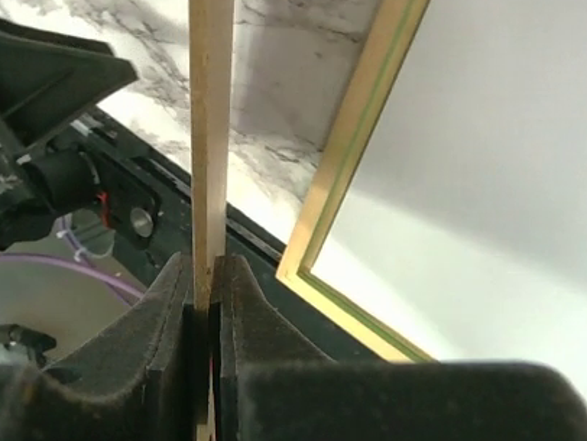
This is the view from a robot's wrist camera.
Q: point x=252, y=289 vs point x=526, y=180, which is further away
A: point x=526, y=180
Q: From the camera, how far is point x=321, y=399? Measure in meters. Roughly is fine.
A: 0.03
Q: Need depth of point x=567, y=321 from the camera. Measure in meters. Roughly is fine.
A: 0.35
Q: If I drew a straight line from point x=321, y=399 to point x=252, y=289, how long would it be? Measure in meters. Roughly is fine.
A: 0.08
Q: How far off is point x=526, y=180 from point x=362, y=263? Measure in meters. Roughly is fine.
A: 0.13
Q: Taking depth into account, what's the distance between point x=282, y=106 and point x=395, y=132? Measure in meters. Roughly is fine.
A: 0.09
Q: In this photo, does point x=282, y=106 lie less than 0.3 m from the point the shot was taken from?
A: no
